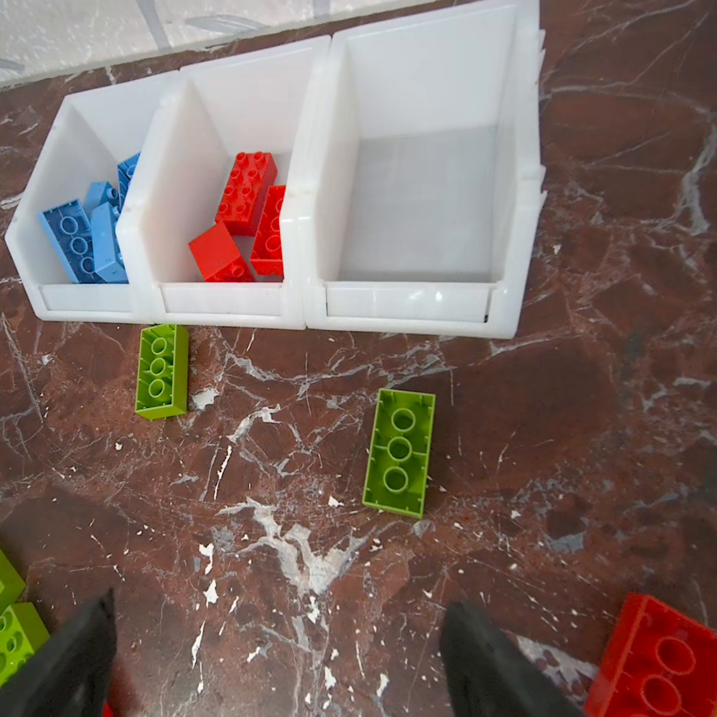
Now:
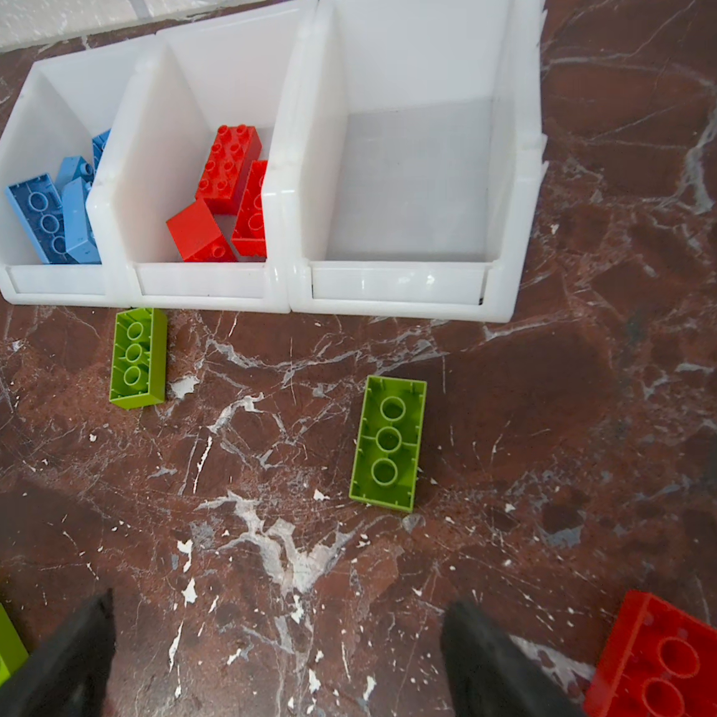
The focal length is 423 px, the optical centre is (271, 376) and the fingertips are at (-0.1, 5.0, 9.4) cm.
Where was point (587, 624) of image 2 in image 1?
[590, 625]
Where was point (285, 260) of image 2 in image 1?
[301, 280]
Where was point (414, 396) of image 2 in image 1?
[424, 408]
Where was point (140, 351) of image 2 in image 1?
[164, 365]
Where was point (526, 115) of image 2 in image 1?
[525, 147]
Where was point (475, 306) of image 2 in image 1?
[480, 323]
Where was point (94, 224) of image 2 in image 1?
[122, 247]
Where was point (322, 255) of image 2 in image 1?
[335, 275]
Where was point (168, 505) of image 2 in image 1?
[190, 511]
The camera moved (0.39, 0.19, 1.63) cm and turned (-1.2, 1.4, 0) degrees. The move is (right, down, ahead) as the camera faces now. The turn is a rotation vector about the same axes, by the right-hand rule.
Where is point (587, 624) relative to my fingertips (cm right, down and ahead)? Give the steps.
In image 1: (590, 625)
Lens distortion: small
Without the rotation = (590, 625) rotated by (1.2, -1.4, 0) degrees = (570, 609)
Disparity in x = 570 - 587 = -17 px
Pixels from centre = 570 - 271 = 299 px
Depth = (focal length * move right - pixels from centre * move ahead) / disparity = (423 * 0.39 - 299 * 1.63) / (-17) = (164.97 - 487.37) / (-17) = -322.4 / (-17) = 19.0 cm
Right of the camera ~ 14.3 cm
Down from the camera ~ 10.5 cm
Offset = (right, down, depth) - fingertips = (14.3, 10.5, 19.0) - (-0.1, 5.0, 9.4) = (14.4, 5.5, 9.6) cm
Between the fingers? no
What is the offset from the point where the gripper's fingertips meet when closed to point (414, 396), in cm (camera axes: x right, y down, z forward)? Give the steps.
In image 1: (424, 408)
Lens distortion: small
Without the rotation = (424, 408) rotated by (1.2, -1.4, 0) degrees = (412, 399)
Disparity in y = 399 - 396 = 3 px, too small to triangulate
Depth ~ 23.1 cm
Right of the camera = (x - centre x) * depth / focal length = (414 - 271) * 23.1 / 423 = 7.8 cm
Down from the camera = (y - centre y) * depth / focal length = (396 - 376) * 23.1 / 423 = 1.1 cm
Offset = (right, down, depth) - fingertips = (7.8, 1.1, 23.1) - (-0.1, 5.0, 9.4) = (7.9, -3.9, 13.7) cm
Between the fingers? no
